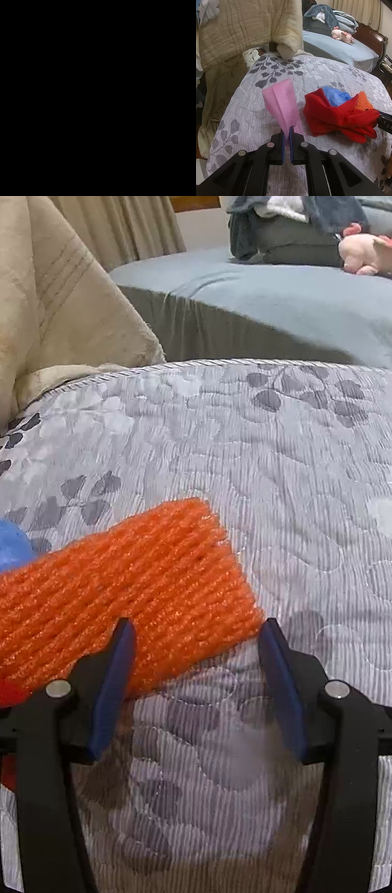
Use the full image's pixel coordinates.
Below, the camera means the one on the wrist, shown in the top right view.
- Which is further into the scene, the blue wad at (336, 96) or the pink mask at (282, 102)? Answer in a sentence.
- Measured from the camera, the farther of the blue wad at (336, 96) and the pink mask at (282, 102) is the blue wad.
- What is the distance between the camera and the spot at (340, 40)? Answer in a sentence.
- The spot at (340, 40) lies at roughly 906 millimetres from the camera.
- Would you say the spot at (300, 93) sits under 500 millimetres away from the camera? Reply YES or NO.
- YES
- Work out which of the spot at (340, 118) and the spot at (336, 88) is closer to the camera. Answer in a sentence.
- Of the spot at (340, 118) and the spot at (336, 88), nearest the camera position is the spot at (340, 118).
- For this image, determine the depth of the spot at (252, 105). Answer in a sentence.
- The distance between the camera and the spot at (252, 105) comes out to 166 millimetres.
